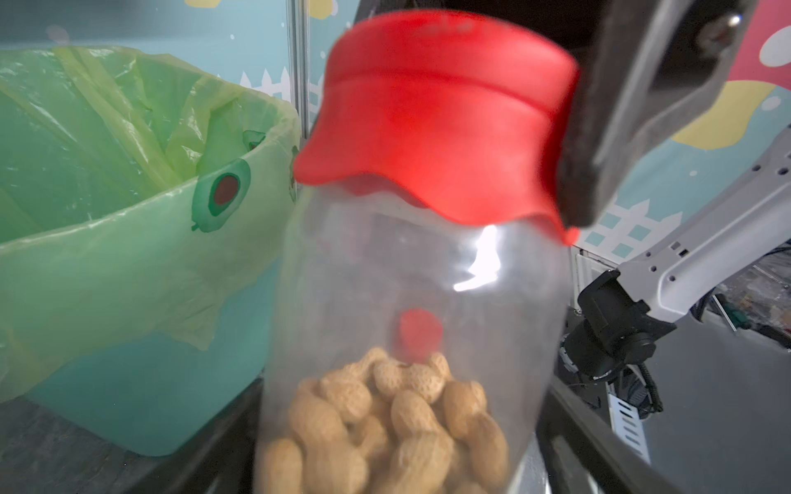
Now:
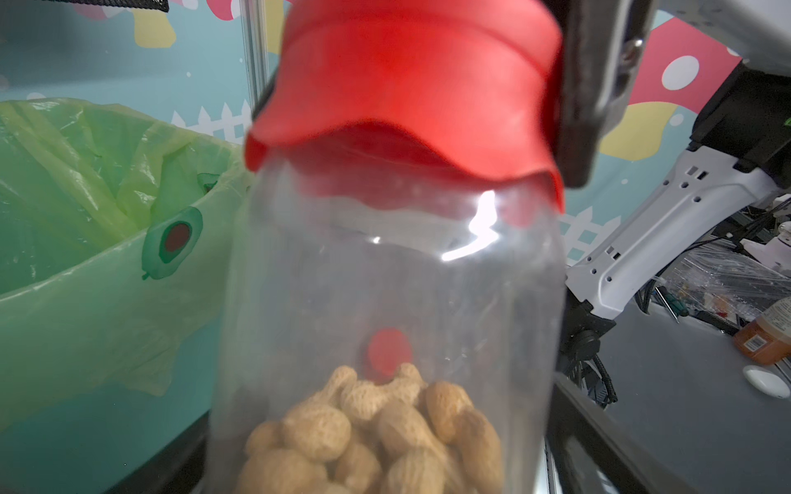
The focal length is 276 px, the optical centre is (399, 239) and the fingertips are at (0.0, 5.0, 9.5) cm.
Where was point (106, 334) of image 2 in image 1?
[156, 283]
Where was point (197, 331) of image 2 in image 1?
[240, 289]
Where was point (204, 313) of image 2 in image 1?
[248, 273]
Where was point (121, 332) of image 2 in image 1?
[170, 282]
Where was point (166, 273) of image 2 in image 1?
[214, 227]
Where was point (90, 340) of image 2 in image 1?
[141, 287]
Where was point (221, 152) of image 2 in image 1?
[268, 108]
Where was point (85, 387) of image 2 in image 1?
[135, 333]
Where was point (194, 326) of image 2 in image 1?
[238, 284]
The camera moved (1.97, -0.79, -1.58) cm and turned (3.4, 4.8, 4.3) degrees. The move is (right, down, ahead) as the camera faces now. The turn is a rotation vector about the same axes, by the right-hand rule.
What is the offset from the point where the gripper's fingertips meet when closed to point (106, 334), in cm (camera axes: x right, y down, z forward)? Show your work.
In image 1: (156, 283)
Lens distortion: small
With the camera's turn undone = (156, 283) rotated by (-3.4, -4.8, -4.3) degrees = (113, 325)
Parallax in y = 325 - 334 = -9 px, too small to triangulate
Estimated depth: about 13.7 cm
Right of the camera: about -14.6 cm
Down from the camera: about 4.4 cm
Offset = (right, down, depth) - fingertips = (-14.6, 4.4, 13.7) - (0.0, 5.0, 9.5) = (-14.6, -0.6, 4.2) cm
Would the fingertips close on that exact spot? no
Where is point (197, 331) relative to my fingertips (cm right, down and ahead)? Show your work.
In image 1: (240, 289)
Lens distortion: small
With the camera's turn undone = (240, 289) rotated by (-3.4, -4.8, -4.3) degrees = (210, 323)
Parallax in x = 210 - 197 = 13 px
Pixels from centre = 210 - 399 = -189 px
Depth = (focal length * move right - pixels from centre * move ahead) / parallax = (276 * 1.97 - (-189) * (-1.58)) / 13 = (543.72 - 298.62) / 13 = 245.1 / 13 = 18.9 cm
Right of the camera: about -13.9 cm
Down from the camera: about 5.9 cm
Offset = (right, down, depth) - fingertips = (-13.9, 5.9, 18.9) - (0.0, 5.0, 9.5) = (-13.9, 0.9, 9.4) cm
Would the fingertips close on that exact spot? no
